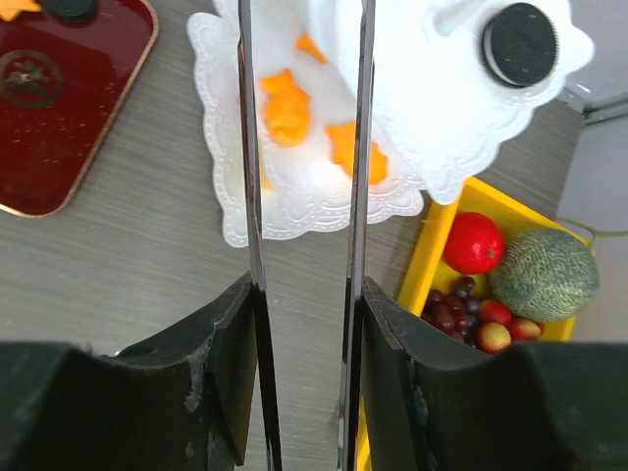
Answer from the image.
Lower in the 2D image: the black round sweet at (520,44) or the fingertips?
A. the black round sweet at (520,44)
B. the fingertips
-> B
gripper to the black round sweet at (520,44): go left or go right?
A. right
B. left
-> A
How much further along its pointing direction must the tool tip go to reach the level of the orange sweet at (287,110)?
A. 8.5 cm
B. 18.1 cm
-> B
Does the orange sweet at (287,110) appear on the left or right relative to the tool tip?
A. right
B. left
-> B
